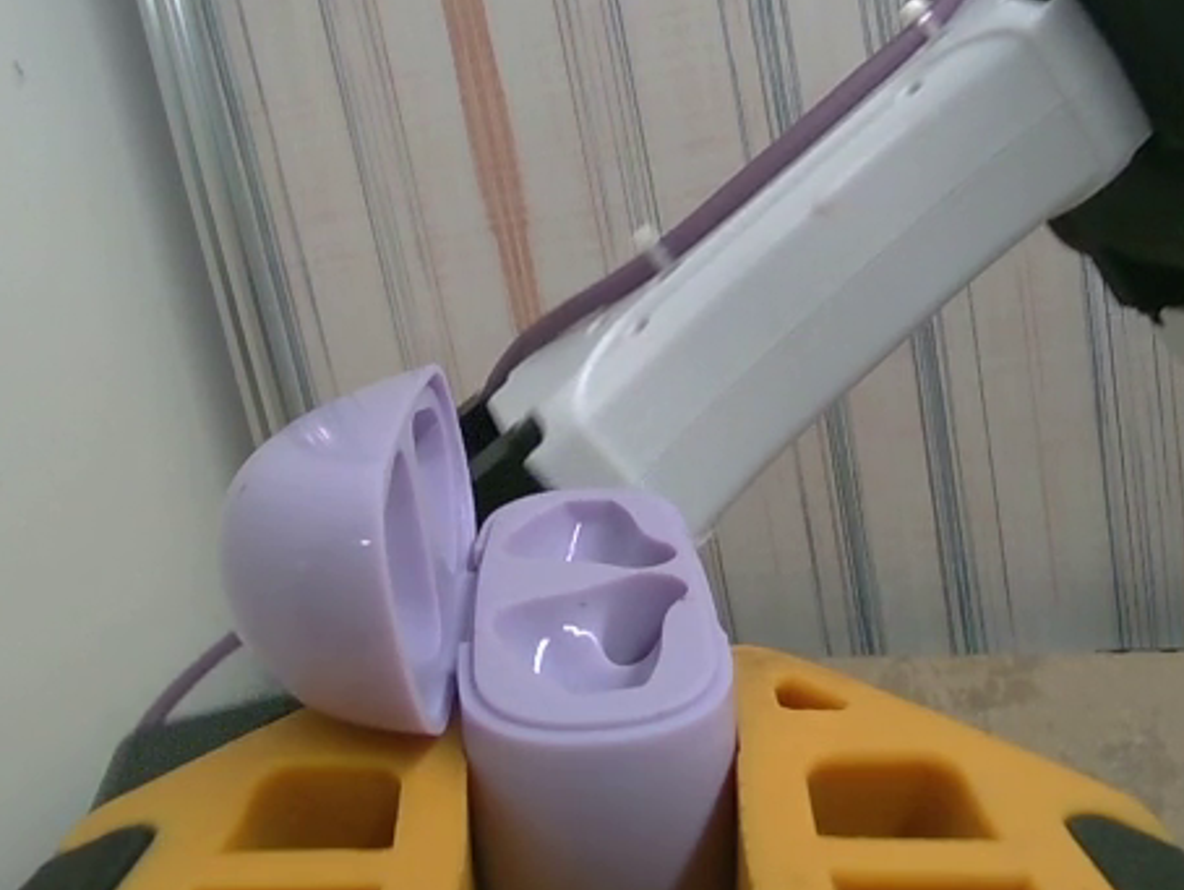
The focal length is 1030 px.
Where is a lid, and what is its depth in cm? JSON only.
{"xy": [350, 510], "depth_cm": 6.9}
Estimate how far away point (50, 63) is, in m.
0.81
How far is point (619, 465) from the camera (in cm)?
24.1
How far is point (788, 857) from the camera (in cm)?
6.1
